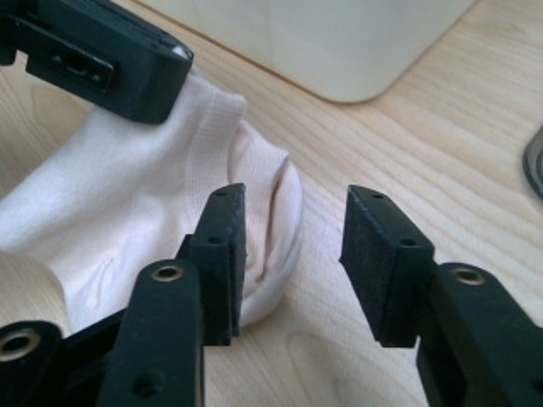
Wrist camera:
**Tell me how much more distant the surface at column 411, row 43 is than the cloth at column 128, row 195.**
Depth difference is 77 millimetres.

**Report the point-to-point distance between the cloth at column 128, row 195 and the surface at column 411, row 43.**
Looks like 153 millimetres.

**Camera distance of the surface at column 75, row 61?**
Approximately 98 millimetres.

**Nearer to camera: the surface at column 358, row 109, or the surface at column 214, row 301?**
The surface at column 214, row 301, by the look of it.

